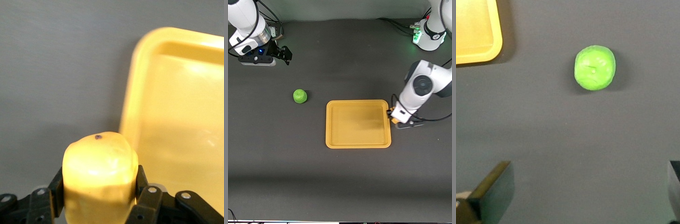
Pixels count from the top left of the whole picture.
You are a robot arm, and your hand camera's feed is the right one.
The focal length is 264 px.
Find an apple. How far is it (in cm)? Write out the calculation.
Position in the image: (595, 67)
Endpoints: (594, 45), (594, 90)
Apparent span = 90 - 45 = 45 px
True span ~ 7.4 cm
Depth = focal length * true span / apparent span = 264 * 7.4 / 45 = 43.4 cm
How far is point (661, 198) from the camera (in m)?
0.530
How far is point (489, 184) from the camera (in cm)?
12.3
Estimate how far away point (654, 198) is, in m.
0.530
